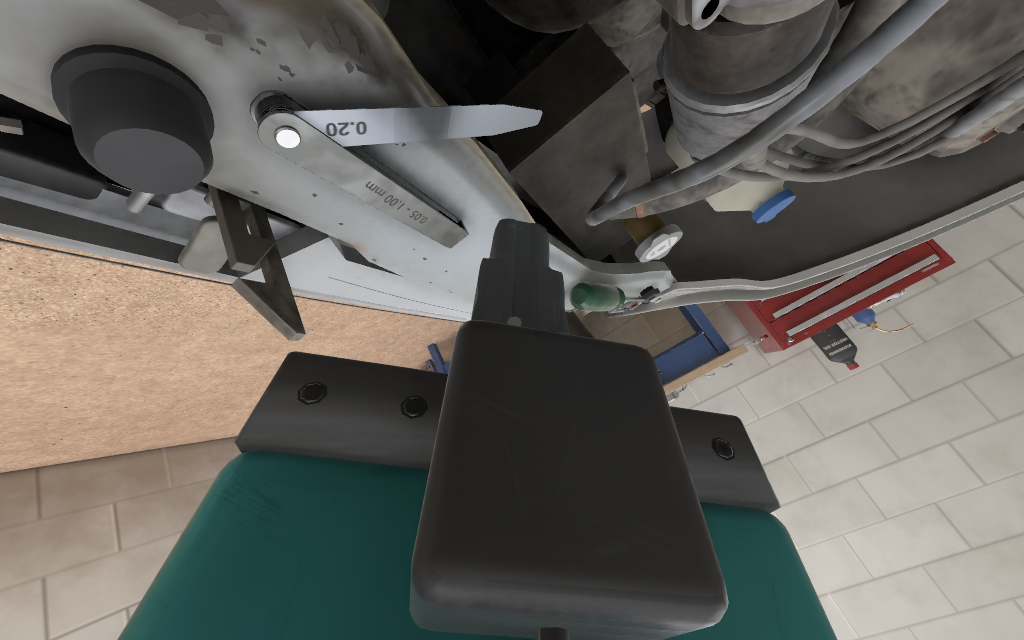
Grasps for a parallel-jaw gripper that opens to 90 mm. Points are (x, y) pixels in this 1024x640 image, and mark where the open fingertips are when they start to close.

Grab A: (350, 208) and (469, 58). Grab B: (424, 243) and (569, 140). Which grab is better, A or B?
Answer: A

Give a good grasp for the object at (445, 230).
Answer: [[354, 213], [528, 56]]

